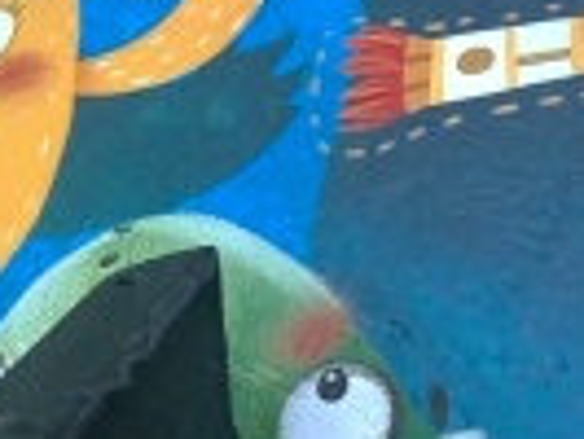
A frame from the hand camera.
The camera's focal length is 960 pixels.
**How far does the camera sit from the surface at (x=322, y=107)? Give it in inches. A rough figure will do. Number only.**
5

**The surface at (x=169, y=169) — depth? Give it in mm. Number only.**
118

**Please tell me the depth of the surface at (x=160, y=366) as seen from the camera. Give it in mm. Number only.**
76

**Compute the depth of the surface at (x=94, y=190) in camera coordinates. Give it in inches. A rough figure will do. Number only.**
5

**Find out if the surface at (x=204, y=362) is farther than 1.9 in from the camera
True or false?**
true

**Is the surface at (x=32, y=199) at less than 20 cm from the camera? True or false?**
true

